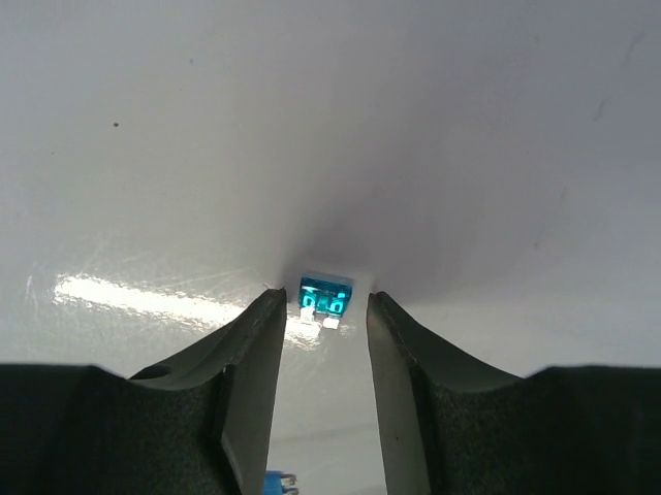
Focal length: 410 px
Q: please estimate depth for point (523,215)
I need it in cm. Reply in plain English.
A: Point (523,215) sits about 13.9 cm away.
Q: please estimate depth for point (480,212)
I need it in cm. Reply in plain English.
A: Point (480,212) sits about 13.9 cm away.
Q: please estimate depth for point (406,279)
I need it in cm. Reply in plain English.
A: Point (406,279) sits about 15.1 cm away.
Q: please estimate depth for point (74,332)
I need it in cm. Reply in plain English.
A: Point (74,332) sits about 16.8 cm away.
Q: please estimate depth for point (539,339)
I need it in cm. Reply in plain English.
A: Point (539,339) sits about 16.0 cm away.
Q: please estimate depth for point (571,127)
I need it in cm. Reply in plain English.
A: Point (571,127) sits about 12.6 cm away.
